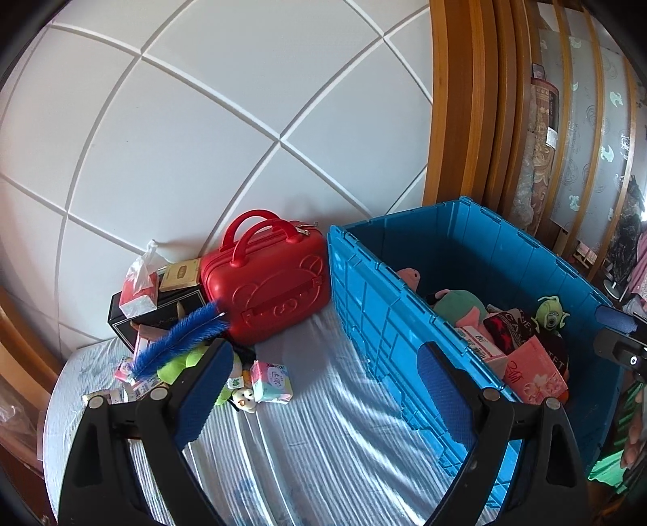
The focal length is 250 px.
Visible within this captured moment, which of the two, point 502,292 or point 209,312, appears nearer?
point 209,312

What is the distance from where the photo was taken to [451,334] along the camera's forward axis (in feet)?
0.814

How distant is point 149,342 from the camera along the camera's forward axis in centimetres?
45.9

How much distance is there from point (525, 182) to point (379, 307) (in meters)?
1.007

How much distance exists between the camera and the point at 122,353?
21.76 inches

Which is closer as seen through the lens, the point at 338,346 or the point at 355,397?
the point at 355,397

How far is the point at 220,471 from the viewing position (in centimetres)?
34.8

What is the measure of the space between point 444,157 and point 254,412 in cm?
80.4

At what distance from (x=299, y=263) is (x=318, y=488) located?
47.0 centimetres

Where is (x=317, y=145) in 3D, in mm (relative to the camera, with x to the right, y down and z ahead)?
(-15, -322, 563)

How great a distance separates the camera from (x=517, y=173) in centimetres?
70.9

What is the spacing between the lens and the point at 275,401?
1.524 feet

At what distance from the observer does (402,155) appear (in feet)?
2.191

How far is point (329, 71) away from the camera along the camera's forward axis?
450 mm

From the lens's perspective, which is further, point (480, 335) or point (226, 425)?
point (226, 425)

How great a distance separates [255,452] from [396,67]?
986 millimetres

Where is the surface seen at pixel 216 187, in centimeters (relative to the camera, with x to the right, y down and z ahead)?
(-25.3, -20.6, 52.7)

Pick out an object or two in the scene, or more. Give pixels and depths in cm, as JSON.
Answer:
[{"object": "bed", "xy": [324, 437], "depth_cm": 42.1}, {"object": "blue bottle brush", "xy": [182, 336], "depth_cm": 45.0}, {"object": "red mini suitcase", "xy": [267, 291], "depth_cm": 52.2}, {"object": "small pastel packet", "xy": [272, 380], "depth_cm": 46.4}]
